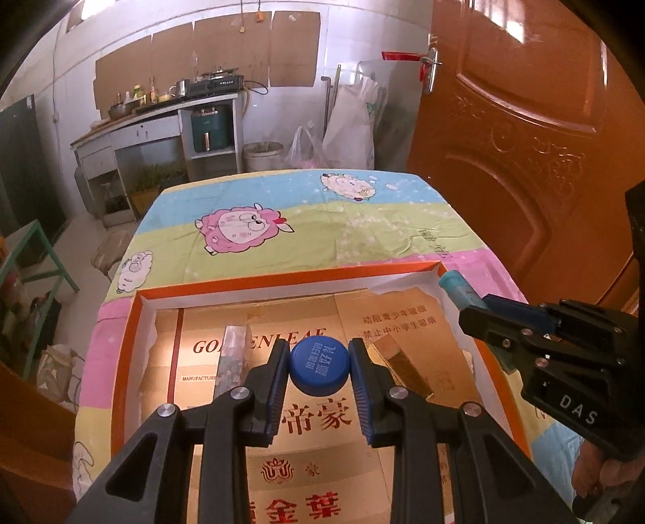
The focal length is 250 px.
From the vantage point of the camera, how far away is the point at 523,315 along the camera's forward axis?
0.384ft

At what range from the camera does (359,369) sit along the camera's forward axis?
0.095 metres

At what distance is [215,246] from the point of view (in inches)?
10.94

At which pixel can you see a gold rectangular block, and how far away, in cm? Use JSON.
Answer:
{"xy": [407, 367], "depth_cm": 16.7}

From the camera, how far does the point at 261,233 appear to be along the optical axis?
29.8 centimetres

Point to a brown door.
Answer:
(524,141)

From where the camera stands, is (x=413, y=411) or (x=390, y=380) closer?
(x=413, y=411)

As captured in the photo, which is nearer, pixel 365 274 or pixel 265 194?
pixel 365 274

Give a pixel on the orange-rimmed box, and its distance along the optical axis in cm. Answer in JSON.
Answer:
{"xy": [133, 323], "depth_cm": 16.8}

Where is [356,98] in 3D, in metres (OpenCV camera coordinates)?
(0.185, -0.937, 1.003)

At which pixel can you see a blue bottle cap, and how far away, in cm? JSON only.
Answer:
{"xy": [319, 366], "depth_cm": 10.8}

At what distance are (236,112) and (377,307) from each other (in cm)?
140.0

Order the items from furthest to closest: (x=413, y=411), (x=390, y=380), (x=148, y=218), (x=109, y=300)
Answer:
1. (x=148, y=218)
2. (x=109, y=300)
3. (x=390, y=380)
4. (x=413, y=411)

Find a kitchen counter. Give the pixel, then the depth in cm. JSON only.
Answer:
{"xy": [161, 121], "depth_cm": 95.1}

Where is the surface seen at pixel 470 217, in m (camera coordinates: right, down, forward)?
(0.443, -0.190, 0.619)

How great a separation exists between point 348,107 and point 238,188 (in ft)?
3.505

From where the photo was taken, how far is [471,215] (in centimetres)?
61.3

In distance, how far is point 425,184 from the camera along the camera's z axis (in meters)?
0.452

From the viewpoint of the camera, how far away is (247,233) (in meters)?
0.297

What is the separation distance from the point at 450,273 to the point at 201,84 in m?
1.476

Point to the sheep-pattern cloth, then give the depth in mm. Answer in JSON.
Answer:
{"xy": [323, 226], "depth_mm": 313}

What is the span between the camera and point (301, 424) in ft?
0.502

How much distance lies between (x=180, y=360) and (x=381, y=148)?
1.495 metres
